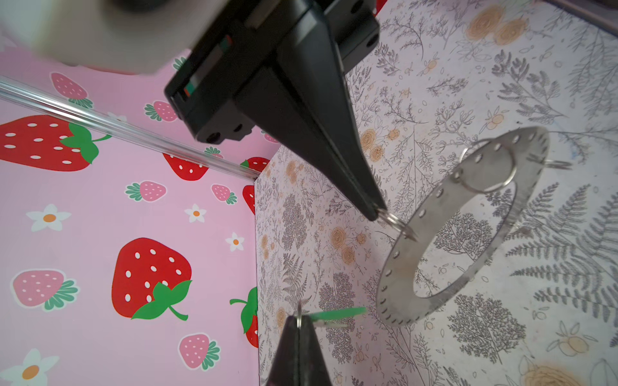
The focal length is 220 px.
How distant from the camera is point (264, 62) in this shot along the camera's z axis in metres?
0.083

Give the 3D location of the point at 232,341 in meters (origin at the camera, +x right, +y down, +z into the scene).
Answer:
(-0.175, 0.335, 0.561)

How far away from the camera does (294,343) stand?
7.5cm

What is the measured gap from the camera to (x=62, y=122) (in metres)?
0.579

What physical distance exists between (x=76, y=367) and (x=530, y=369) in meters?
0.666

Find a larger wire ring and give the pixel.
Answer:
[511, 174]

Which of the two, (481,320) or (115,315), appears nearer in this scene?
(481,320)

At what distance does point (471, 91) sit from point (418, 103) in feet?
0.227

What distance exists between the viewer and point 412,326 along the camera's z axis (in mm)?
276

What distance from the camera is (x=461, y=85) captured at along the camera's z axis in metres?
0.292

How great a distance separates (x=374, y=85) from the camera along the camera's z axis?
42.7 cm

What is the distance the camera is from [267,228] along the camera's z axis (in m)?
0.658

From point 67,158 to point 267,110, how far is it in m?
0.738

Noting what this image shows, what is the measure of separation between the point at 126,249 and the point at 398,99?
2.205ft

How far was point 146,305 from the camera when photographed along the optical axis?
1.637 feet

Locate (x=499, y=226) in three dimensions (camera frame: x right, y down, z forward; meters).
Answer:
(0.209, 0.022, 0.226)

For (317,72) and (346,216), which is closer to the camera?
(317,72)

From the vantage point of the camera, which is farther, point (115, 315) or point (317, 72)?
point (115, 315)
